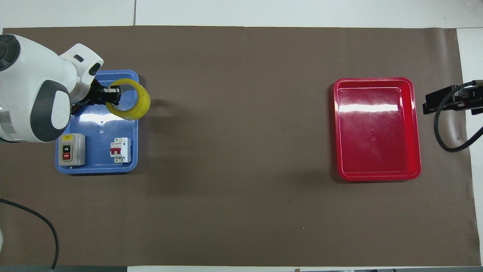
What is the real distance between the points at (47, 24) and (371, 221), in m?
1.287
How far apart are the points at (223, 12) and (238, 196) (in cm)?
63.7
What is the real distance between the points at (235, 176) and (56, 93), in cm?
53.7
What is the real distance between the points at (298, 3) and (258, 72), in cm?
29.0
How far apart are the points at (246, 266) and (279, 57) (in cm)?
69.0
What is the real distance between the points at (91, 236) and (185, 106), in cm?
50.6
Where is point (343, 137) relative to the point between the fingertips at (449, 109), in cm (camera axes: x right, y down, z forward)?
-7.0, 5.7, 34.3
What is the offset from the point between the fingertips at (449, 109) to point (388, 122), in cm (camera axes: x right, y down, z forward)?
8.5, 0.8, 35.5
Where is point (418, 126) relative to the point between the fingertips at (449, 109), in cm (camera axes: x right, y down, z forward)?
16.5, 2.2, 33.0
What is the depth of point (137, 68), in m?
0.879
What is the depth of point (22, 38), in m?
0.416
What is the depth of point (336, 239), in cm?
82.0
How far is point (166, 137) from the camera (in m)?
0.853
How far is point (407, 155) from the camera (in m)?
0.842
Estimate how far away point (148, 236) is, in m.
0.817
